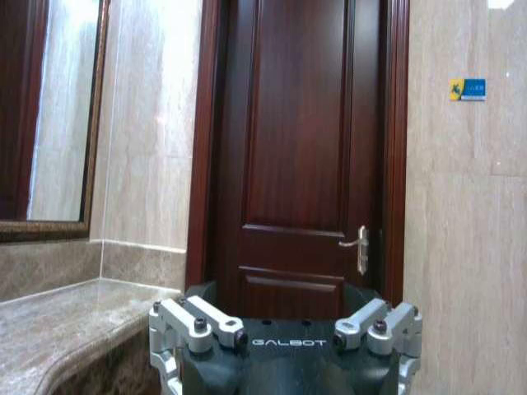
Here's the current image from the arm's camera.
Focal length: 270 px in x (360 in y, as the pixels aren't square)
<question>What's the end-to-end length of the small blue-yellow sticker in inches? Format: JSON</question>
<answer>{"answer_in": 5}</answer>
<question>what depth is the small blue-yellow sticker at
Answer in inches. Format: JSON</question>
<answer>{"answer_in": 39}</answer>
